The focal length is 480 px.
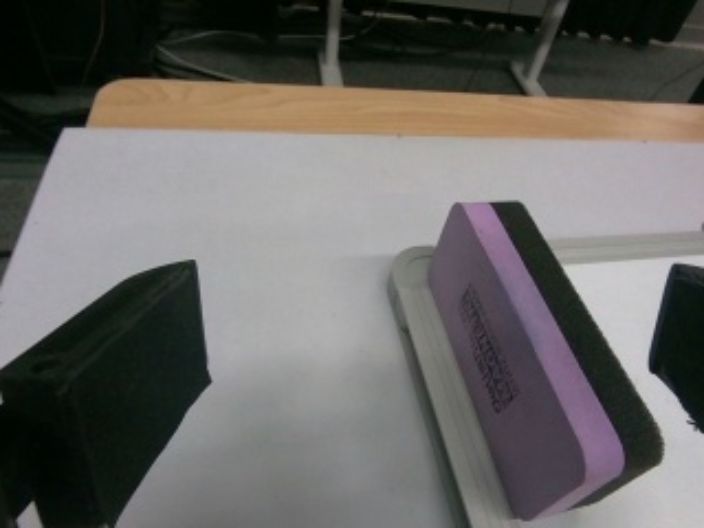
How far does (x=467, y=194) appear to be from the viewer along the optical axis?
0.921 ft

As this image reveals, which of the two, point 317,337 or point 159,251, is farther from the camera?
point 159,251

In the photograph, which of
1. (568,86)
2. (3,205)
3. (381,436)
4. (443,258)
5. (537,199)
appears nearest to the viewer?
(381,436)

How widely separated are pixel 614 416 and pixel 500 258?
0.201ft

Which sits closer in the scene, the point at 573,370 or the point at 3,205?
the point at 573,370

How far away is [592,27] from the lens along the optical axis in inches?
80.43

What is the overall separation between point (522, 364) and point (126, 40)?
4.562ft

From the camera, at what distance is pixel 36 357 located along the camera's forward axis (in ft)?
0.205

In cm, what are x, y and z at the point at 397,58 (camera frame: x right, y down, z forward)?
(17.1, -77.0, 177.1)

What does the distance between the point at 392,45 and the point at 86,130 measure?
5.816 feet

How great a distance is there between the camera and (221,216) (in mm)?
245

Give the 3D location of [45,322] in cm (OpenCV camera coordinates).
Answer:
(-12.1, 2.3, 19.5)

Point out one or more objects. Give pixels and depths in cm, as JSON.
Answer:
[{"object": "eraser", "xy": [533, 364], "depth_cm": 14.1}]

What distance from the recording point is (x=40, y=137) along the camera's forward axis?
1.121 metres

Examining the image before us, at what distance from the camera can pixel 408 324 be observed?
7.89 inches

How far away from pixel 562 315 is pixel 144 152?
9.20 inches

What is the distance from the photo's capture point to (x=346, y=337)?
0.675 feet

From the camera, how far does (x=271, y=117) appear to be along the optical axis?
1.133 ft
